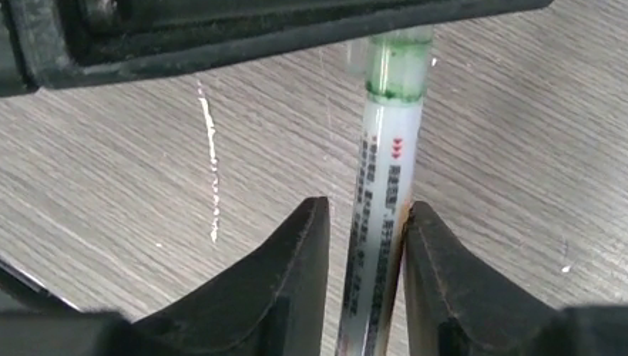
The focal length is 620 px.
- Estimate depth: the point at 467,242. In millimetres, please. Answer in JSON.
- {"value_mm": 239}
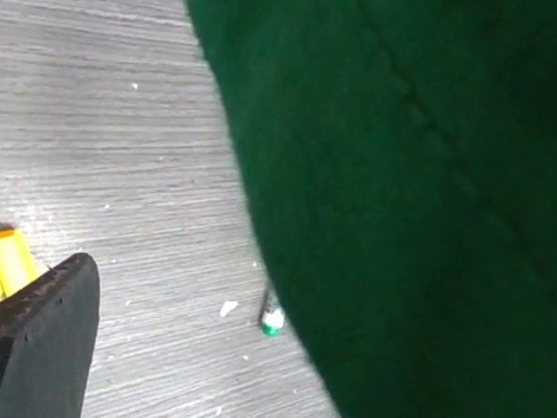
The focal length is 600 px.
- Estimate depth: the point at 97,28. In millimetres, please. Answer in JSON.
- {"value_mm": 230}
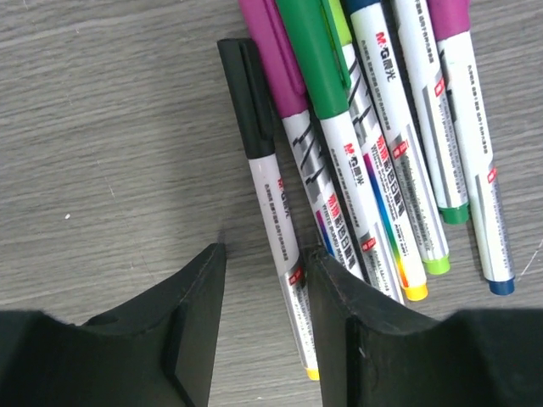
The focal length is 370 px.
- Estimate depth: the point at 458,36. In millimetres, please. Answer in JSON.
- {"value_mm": 116}
